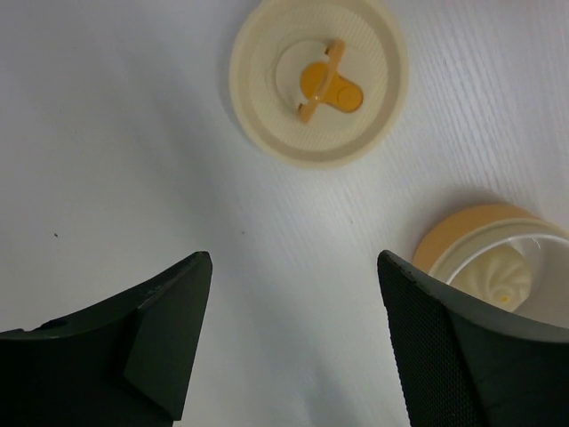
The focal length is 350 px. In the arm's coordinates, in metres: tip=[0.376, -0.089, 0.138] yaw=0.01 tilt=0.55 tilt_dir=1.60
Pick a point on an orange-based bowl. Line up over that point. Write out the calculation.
Orange-based bowl: pixel (444, 233)
Going straight down, the gripper lands at: (294, 189)
Offset right in the picture ≈ 0.109 m
Offset up in the picture ≈ -0.028 m
Picture right, in the arm's axes = (cos(yaw), sin(yaw)) = (cos(0.01), sin(0.01)) = (1.000, 0.010)
Picture up, in the arm's axes = (-sin(yaw), cos(yaw)) = (-0.010, 1.000)
Move = offset right × picture right + offset up × picture up = 0.109 × (1.000, 0.010) + (-0.028) × (-0.010, 1.000) = (0.109, -0.027) m
Target = tip + move = (0.376, -0.089) + (0.109, -0.027) = (0.485, -0.116) m
Length of the move = √(0.109² + (-0.027)²) = 0.112 m
Already lined up (within 0.02 m)? 0.112 ≥ 0.02, so no
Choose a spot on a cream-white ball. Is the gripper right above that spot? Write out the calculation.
Cream-white ball: pixel (499, 269)
Going straight down, the gripper lands at: (294, 189)
Offset right in the picture ≈ 0.142 m
Offset up in the picture ≈ -0.047 m
Picture right, in the arm's axes = (cos(yaw), sin(yaw)) = (cos(0.01), sin(0.01)) = (1.000, 0.010)
Picture up, in the arm's axes = (-sin(yaw), cos(yaw)) = (-0.010, 1.000)
Move = offset right × picture right + offset up × picture up = 0.142 × (1.000, 0.010) + (-0.047) × (-0.010, 1.000) = (0.142, -0.046) m
Target = tip + move = (0.376, -0.089) + (0.142, -0.046) = (0.518, -0.135) m
Length of the move = √(0.142² + (-0.046)²) = 0.149 m
Lined up (within 0.02 m)? 0.149 ≥ 0.02, so no
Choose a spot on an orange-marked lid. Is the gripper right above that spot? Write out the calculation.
Orange-marked lid: pixel (318, 83)
Going straight down, the gripper lands at: (294, 189)
Offset right in the picture ≈ 0.015 m
Offset up in the picture ≈ 0.074 m
Picture right, in the arm's axes = (cos(yaw), sin(yaw)) = (cos(0.01), sin(0.01)) = (1.000, 0.010)
Picture up, in the arm's axes = (-sin(yaw), cos(yaw)) = (-0.010, 1.000)
Move = offset right × picture right + offset up × picture up = 0.015 × (1.000, 0.010) + 0.074 × (-0.010, 1.000) = (0.014, 0.074) m
Target = tip + move = (0.376, -0.089) + (0.014, 0.074) = (0.390, -0.015) m
Length of the move = √(0.014² + 0.074²) = 0.075 m
Lined up (within 0.02 m)? 0.075 ≥ 0.02, so no
